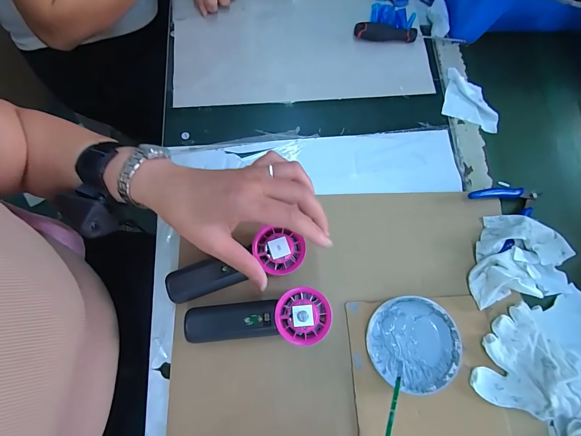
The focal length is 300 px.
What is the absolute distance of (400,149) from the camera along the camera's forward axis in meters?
0.423

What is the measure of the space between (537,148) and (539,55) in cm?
15.9

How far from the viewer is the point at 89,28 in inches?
16.85

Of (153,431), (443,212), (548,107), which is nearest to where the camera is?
(153,431)

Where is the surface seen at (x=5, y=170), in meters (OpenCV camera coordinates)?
(-0.294, -0.049, 0.314)

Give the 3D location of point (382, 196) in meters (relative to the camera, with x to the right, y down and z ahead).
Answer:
(0.121, -0.029, 0.400)

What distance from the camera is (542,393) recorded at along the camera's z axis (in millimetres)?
325

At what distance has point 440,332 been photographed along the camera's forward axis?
34.7 cm

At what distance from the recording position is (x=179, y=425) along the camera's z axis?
1.046 ft

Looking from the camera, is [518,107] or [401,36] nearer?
[401,36]

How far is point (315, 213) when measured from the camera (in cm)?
29.1

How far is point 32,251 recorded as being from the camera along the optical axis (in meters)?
0.240

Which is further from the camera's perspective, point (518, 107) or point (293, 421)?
point (518, 107)

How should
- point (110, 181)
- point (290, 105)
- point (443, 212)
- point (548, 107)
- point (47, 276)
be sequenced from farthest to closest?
point (548, 107) → point (290, 105) → point (443, 212) → point (110, 181) → point (47, 276)

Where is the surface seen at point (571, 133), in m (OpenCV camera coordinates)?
(0.490, -0.149, 0.532)

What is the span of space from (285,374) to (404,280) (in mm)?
179

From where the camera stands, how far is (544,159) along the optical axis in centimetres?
56.0

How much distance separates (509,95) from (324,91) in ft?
1.172

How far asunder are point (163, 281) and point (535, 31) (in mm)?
669

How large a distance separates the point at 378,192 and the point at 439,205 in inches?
3.19

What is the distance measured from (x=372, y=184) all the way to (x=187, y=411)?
344mm

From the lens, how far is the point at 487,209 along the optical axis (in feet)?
1.311

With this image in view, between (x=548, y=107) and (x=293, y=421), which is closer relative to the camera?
(x=293, y=421)
